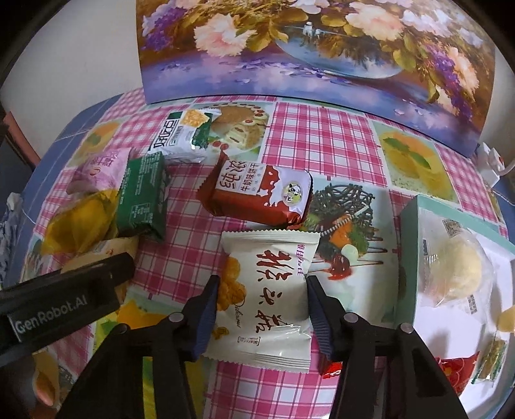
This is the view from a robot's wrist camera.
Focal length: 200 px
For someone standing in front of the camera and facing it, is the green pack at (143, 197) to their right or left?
right

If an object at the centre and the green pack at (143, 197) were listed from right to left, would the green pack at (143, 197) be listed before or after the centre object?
after

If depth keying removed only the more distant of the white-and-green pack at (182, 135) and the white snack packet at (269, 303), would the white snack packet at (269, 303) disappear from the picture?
no

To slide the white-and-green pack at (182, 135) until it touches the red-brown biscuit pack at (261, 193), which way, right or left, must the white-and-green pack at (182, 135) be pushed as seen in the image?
right

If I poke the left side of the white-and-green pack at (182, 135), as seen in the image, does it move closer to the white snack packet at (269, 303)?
yes

